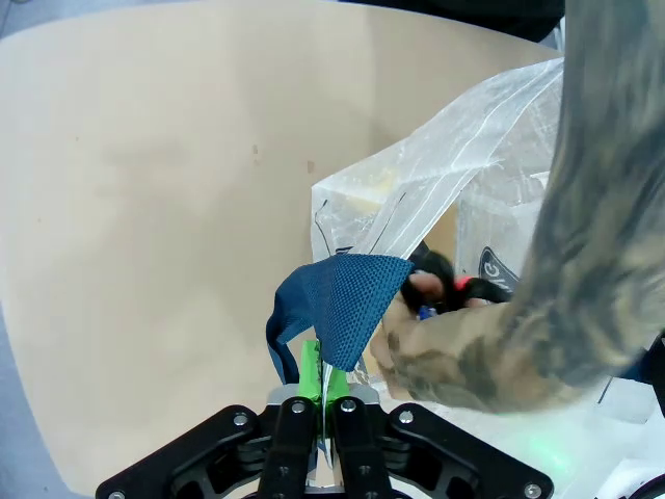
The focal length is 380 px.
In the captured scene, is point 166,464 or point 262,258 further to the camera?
point 262,258

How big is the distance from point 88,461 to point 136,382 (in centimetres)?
14.4

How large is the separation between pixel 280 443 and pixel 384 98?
0.40 m

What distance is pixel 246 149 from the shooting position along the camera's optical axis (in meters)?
0.38

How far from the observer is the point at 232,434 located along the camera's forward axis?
0.302 ft

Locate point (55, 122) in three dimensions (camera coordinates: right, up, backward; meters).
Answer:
(-0.292, 0.147, -0.318)

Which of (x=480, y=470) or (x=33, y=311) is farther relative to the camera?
(x=33, y=311)

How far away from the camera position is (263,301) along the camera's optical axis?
394mm

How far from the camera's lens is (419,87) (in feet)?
1.36

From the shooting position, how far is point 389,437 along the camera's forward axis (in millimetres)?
96

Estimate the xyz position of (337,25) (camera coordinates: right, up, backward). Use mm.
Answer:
(15, 271, -383)

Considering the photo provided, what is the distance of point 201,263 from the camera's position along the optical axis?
0.37 metres

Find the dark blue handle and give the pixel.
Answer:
(339, 300)

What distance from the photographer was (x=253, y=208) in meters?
0.38

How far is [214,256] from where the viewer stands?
0.38m

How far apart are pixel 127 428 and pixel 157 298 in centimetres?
16.5

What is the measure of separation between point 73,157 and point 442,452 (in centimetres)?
41.4
